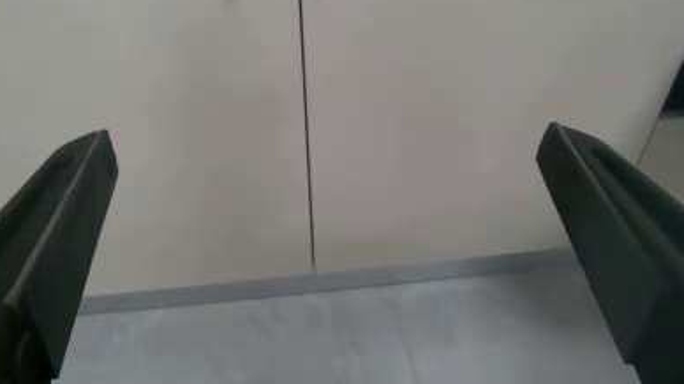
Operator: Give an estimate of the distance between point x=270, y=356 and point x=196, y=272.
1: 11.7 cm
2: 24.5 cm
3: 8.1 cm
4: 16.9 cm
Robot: 4
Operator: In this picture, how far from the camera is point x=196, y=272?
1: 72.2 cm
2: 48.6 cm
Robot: 1
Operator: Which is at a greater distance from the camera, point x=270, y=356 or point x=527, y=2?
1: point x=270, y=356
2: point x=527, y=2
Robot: 1
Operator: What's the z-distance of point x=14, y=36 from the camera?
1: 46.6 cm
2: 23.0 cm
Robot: 1
